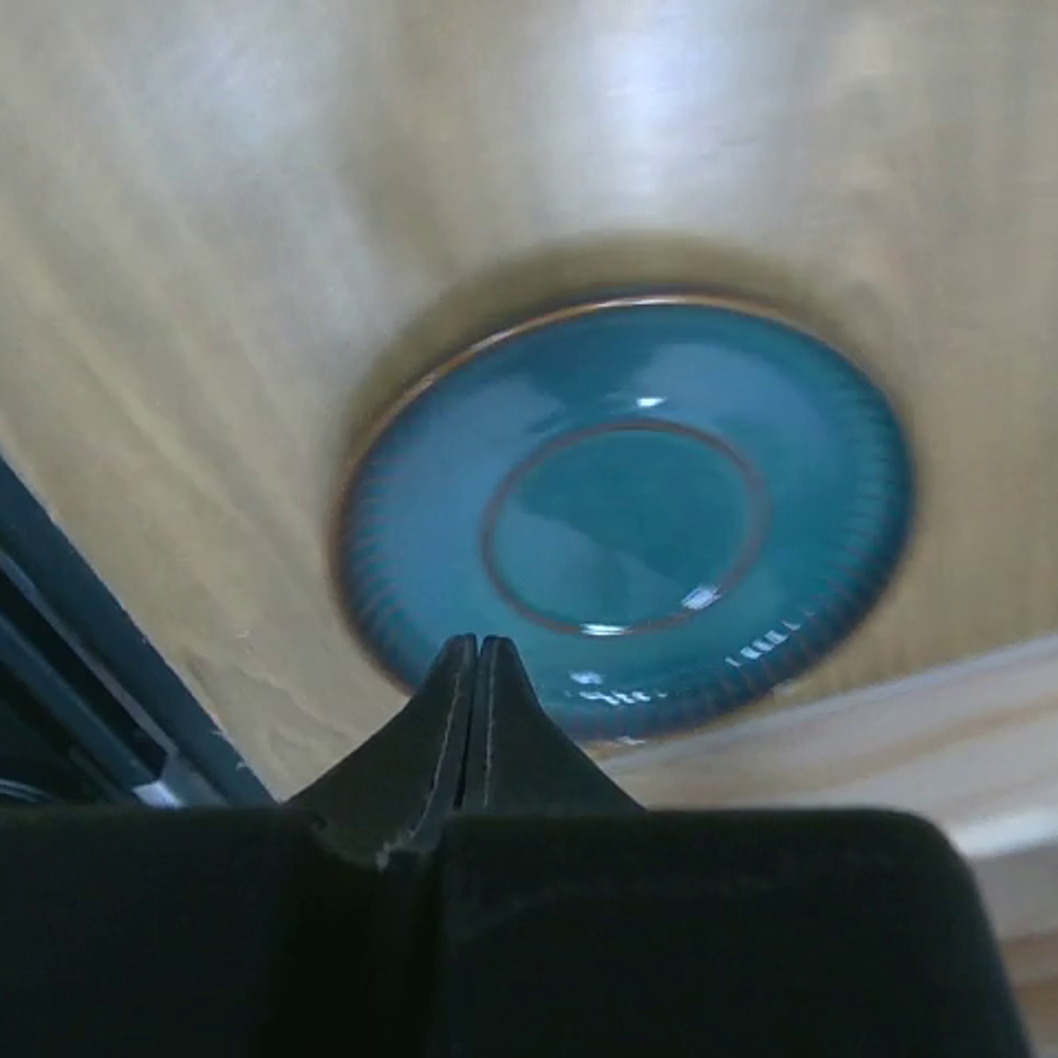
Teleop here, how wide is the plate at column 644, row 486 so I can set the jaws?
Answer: 13.6 cm
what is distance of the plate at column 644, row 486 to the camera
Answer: 20.6 cm
